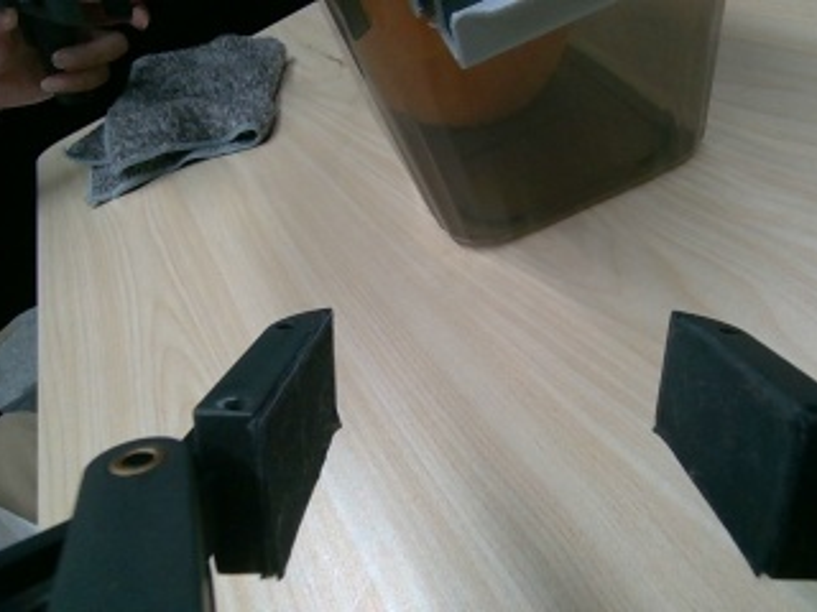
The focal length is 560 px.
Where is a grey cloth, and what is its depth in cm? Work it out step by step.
Location: (195, 108)
Opposite edges: (66, 150), (281, 70)
Size in pixels = √((281 − 66)² + (150 − 70)²) = 229 px
Actual size ≈ 17.3 cm
Depth = focal length × actual size ÷ size in pixels = 560 × 17.3 ÷ 229 = 42.3 cm
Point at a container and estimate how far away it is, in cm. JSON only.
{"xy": [539, 95], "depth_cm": 19.5}
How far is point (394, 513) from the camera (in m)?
0.176
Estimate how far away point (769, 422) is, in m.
0.071
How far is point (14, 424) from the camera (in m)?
0.374
